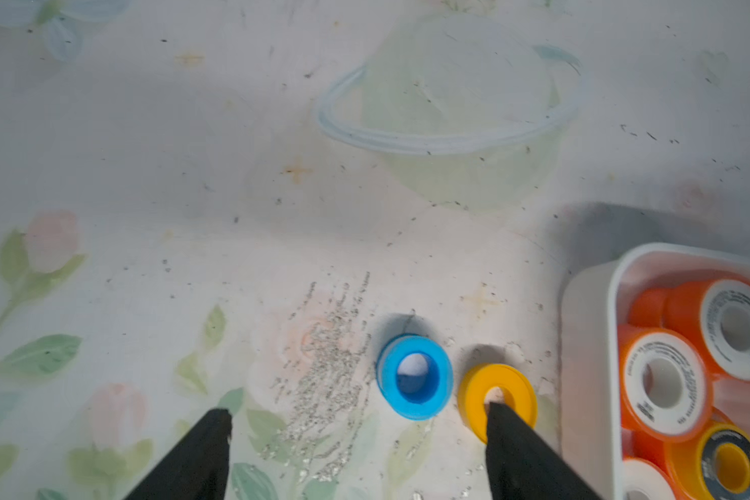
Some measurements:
Prompt: How far forward until the jaws are level with the orange spool at (x=666, y=384) (inches)? Round it. Digits only.
Response: 4

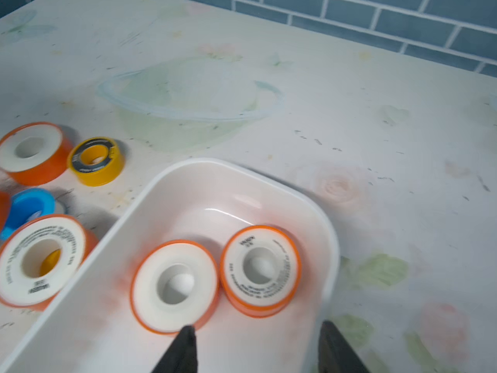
Prompt: How far forward until the jaws are level with the yellow spool at (x=96, y=159) (inches)? Round it. Digits only.
Response: 9

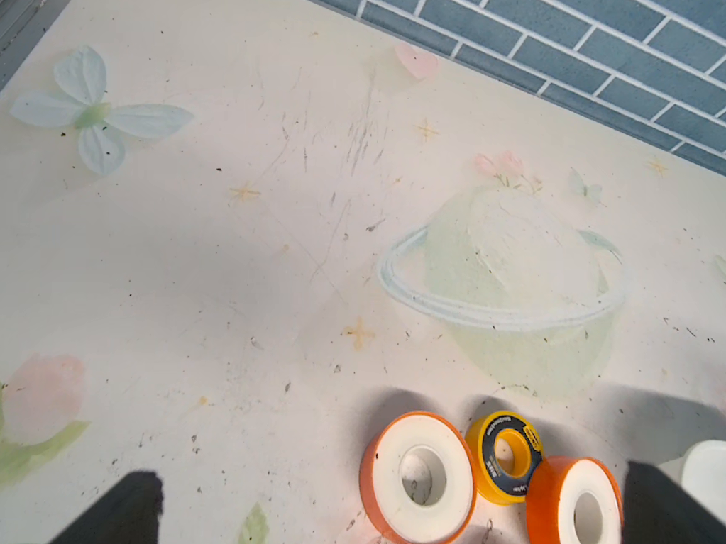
Prompt: How far forward until the jaws are level with the black-faced yellow spool at (x=500, y=437) (inches)? Round it. Digits only.
Response: 7

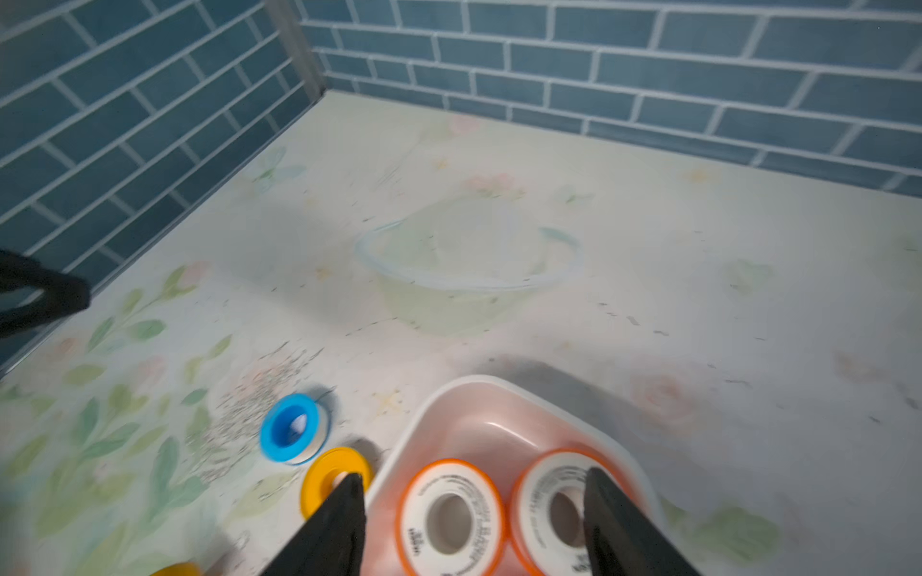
Prompt: How far forward until the jaws are level with the yellow spool at (x=341, y=461) (inches)? Round it. Digits only.
Response: 5

